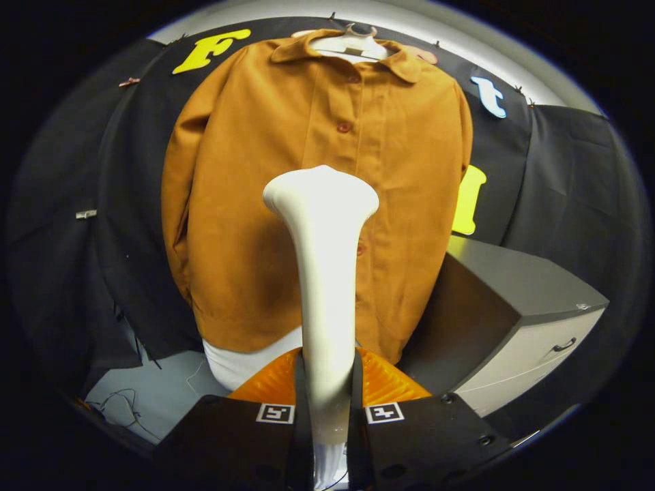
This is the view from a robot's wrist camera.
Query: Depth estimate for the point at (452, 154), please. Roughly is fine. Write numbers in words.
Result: Twenty-five centimetres
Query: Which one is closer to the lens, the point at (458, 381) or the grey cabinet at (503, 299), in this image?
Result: The grey cabinet at (503, 299)
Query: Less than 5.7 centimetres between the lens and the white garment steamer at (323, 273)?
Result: No
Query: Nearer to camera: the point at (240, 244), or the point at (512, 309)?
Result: The point at (512, 309)
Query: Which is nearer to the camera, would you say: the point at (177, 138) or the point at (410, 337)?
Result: The point at (177, 138)
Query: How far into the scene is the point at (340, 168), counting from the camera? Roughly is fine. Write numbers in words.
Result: Twenty-five centimetres
